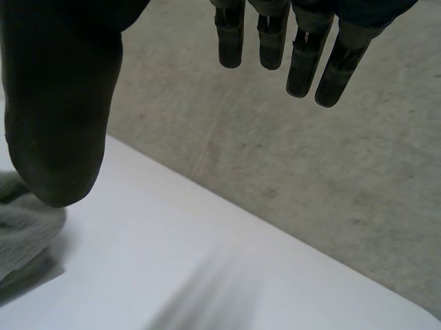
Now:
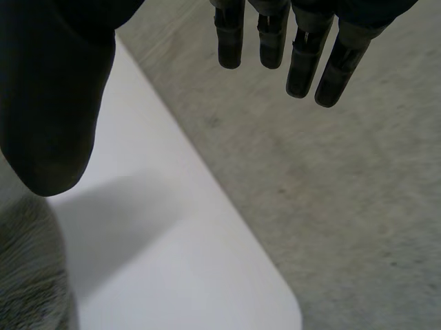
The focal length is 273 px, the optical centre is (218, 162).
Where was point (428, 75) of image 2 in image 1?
[380, 143]
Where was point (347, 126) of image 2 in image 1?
[336, 195]
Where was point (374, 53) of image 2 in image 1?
[334, 136]
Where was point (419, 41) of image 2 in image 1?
[362, 121]
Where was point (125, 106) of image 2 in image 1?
[163, 242]
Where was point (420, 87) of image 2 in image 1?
[378, 152]
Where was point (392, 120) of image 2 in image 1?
[369, 181]
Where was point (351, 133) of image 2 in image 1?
[342, 199]
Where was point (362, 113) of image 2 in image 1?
[344, 181]
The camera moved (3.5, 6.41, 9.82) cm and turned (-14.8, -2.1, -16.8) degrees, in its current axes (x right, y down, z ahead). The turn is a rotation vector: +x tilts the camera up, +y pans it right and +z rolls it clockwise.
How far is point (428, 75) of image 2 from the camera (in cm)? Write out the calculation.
Match in image 1: (380, 143)
Lens distortion: small
Without the rotation = (380, 143) rotated by (14.8, 2.1, 16.8) degrees = (408, 122)
Parallax in y = 122 - 75 = 47 px
Pixels from centre = 122 - 162 = -40 px
Depth = (focal length * move down - pixels from centre * move ahead) / parallax = (273 * 6.41 - (-40) * 9.82) / 47 = (1749.93 - (-392.8)) / 47 = 2142.73 / 47 = 45.6 cm
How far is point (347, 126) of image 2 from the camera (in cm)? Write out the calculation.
Match in image 1: (336, 195)
Lens distortion: small
Without the rotation = (336, 195) rotated by (14.8, 2.1, 16.8) degrees = (342, 160)
Parallax in y = 160 - 126 = 34 px
Pixels from centre = 160 - 162 = -2 px
Depth = (focal length * move down - pixels from centre * move ahead) / parallax = (273 * 6.41 - (-2) * 9.82) / 34 = (1749.93 - (-19.64)) / 34 = 1769.57 / 34 = 52.0 cm
